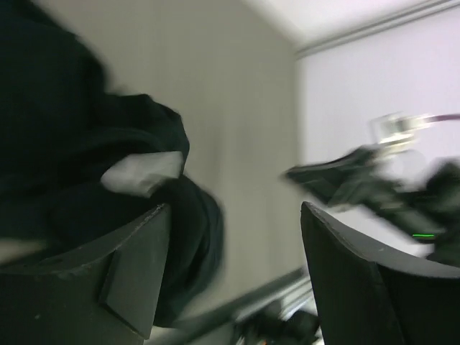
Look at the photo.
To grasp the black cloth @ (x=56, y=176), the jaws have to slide left.
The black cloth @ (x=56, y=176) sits 28.6 centimetres from the camera.
